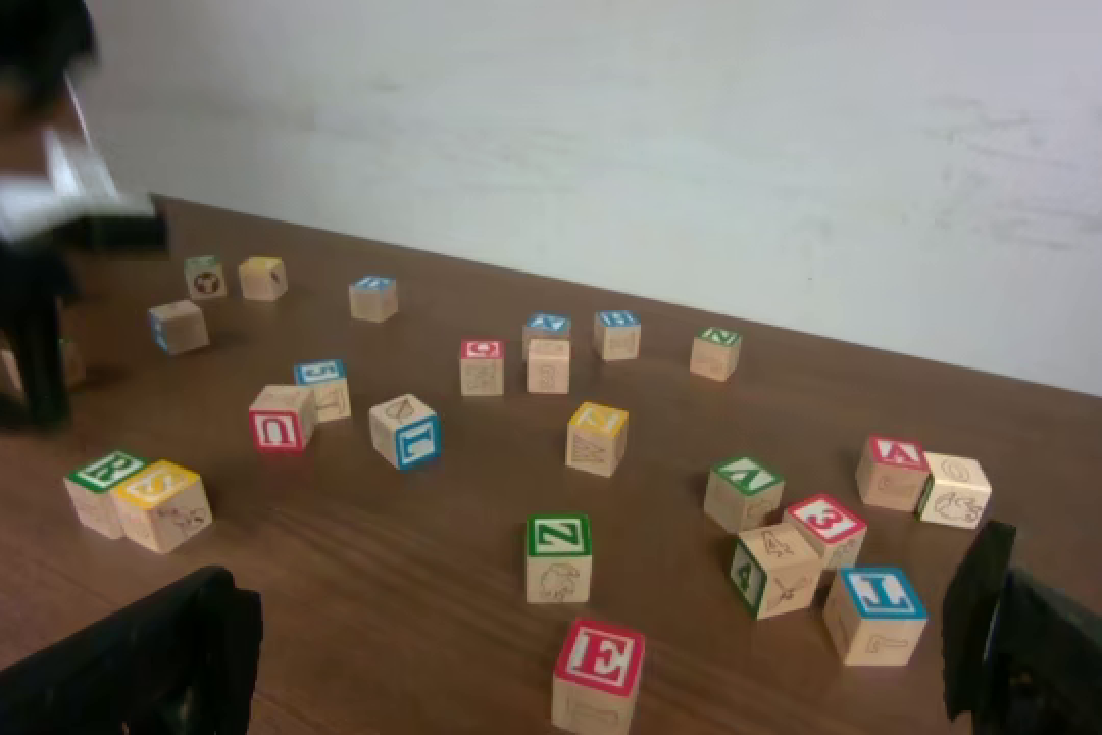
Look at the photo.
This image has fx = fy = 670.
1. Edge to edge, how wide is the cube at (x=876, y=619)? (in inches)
1.7 in
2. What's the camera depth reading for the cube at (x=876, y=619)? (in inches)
11.1 in
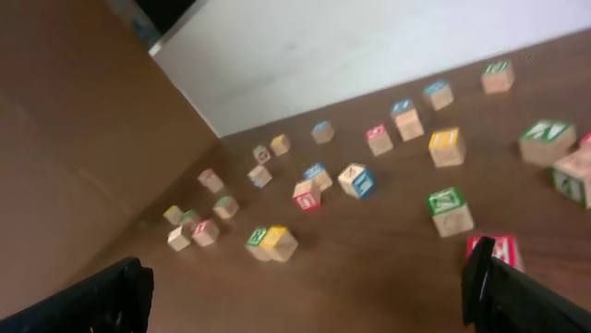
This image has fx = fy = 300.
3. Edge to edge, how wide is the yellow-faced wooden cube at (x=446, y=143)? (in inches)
1.5 in
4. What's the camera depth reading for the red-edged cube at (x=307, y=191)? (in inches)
17.1 in
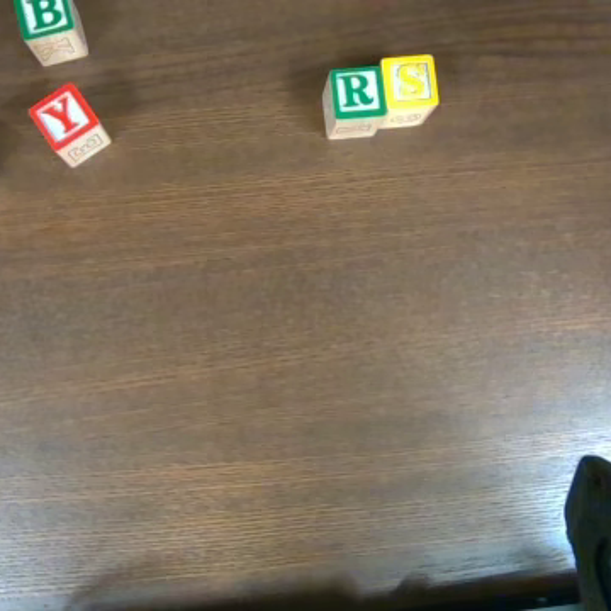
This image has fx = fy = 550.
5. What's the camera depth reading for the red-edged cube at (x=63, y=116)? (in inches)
12.1 in
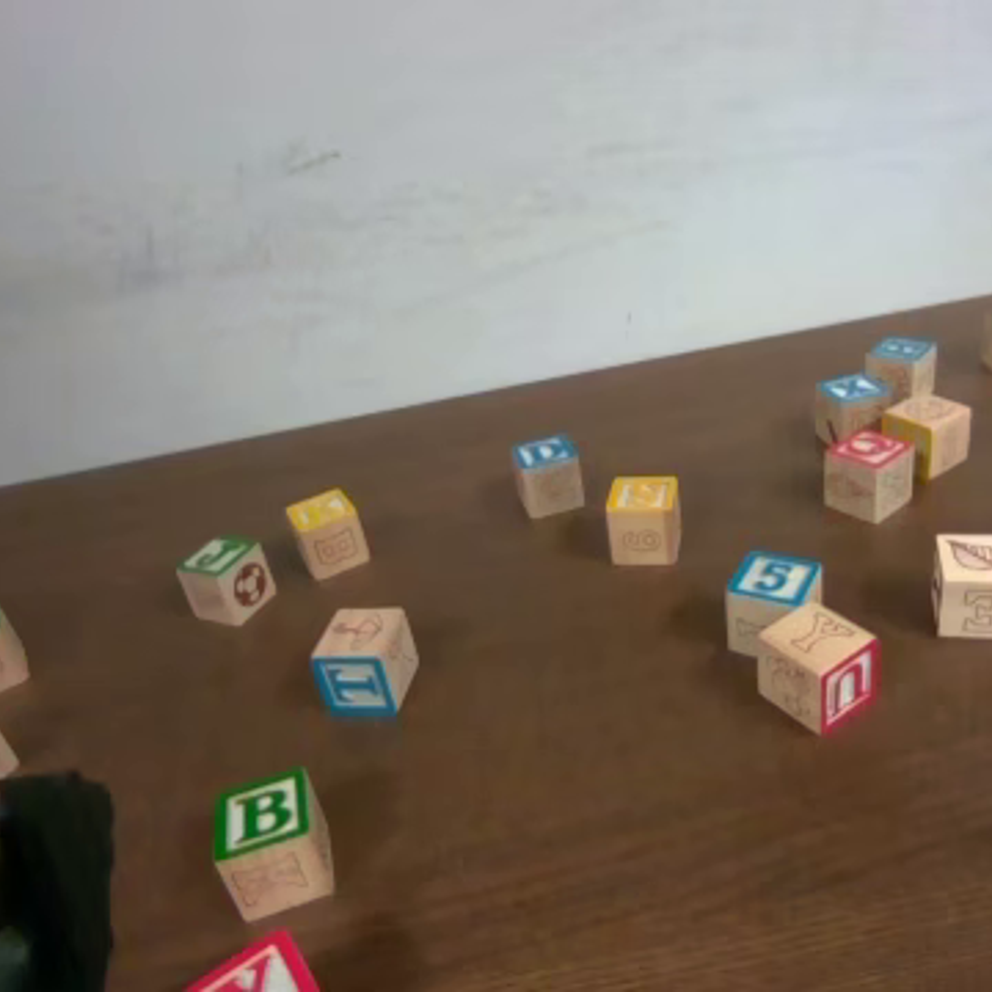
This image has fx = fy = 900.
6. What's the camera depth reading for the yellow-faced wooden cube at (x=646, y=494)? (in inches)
16.5 in
